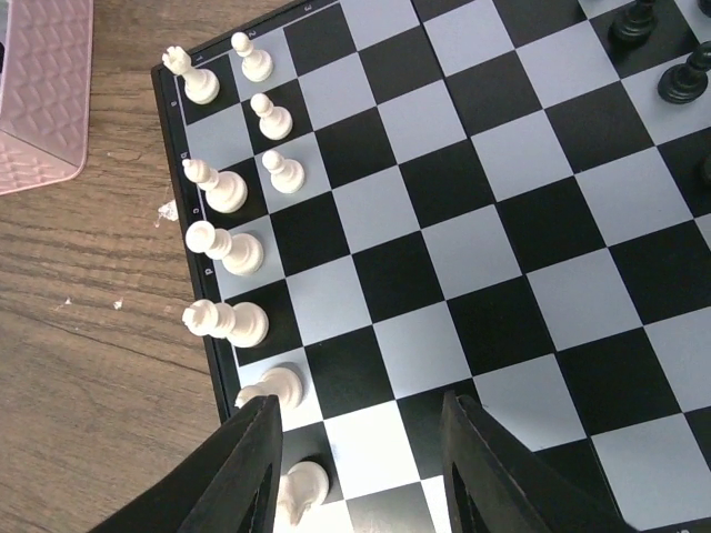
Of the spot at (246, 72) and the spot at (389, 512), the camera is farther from the spot at (246, 72).
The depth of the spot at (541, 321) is 16.6 cm.
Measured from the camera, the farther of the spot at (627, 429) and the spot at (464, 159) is the spot at (464, 159).
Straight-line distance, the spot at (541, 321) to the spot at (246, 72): 17.9 cm.
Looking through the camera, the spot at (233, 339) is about 18.4 cm away.
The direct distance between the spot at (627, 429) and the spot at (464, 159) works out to 12.0 cm.
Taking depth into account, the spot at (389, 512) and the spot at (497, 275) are 10.2 cm apart.
